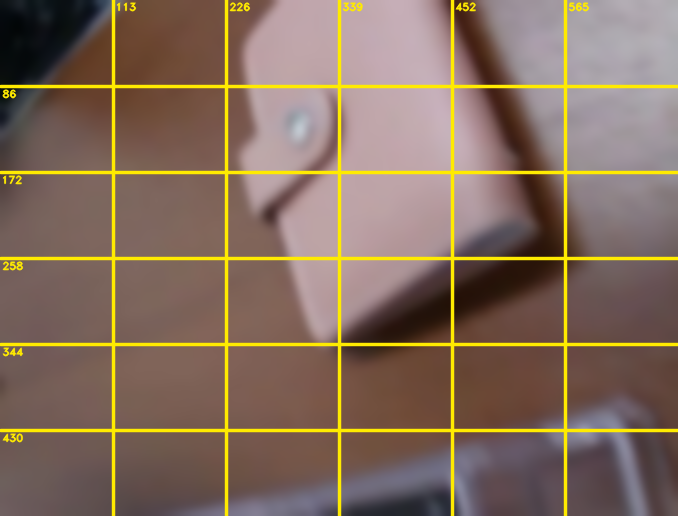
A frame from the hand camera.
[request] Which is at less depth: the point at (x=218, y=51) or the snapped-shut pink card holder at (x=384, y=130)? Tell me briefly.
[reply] The snapped-shut pink card holder at (x=384, y=130) sits closer.
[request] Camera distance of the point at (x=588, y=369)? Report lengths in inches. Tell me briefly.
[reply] That's 5.8 in.
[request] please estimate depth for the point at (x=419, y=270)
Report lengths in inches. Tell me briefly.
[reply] Its depth is about 6.6 in.
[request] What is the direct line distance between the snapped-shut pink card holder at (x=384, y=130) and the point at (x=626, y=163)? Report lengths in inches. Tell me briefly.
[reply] 2.4 in or so.
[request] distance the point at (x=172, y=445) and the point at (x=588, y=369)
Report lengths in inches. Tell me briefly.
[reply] About 6.5 in, straight-line.
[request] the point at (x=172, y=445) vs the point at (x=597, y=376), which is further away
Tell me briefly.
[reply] The point at (x=172, y=445) is farther.
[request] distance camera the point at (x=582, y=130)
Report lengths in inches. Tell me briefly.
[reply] 6.1 in.
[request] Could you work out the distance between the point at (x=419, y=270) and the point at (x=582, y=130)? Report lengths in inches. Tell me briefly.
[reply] Looks like 1.9 in.
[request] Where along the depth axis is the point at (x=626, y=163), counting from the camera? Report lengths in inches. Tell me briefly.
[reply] The point at (x=626, y=163) sits about 5.7 in away.
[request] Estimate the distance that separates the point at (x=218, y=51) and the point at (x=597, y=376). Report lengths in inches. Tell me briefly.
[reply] Roughly 7.1 in.
